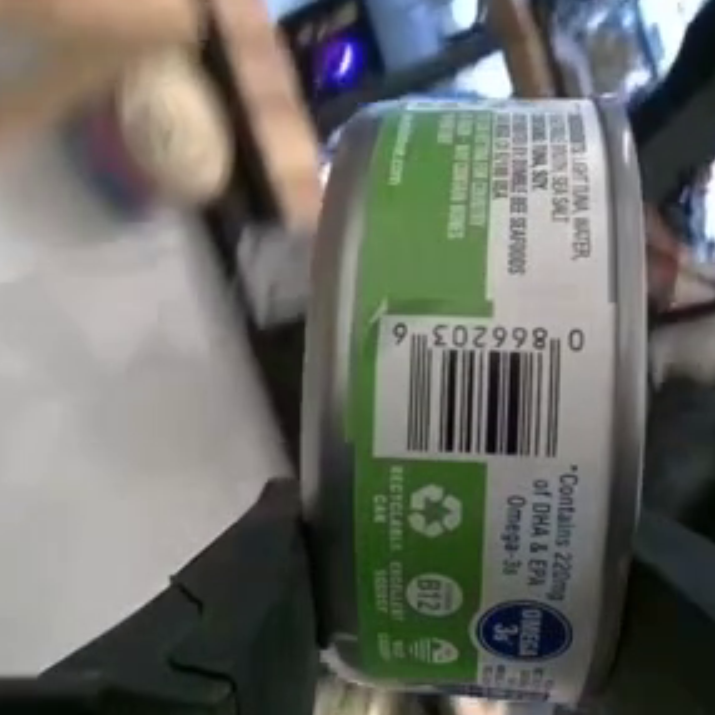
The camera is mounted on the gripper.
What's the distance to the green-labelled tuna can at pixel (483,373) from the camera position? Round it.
8cm

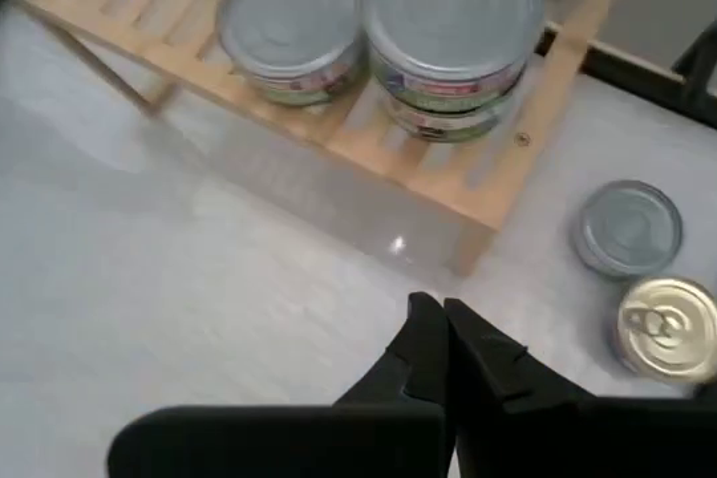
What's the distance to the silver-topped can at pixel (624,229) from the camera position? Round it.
37cm

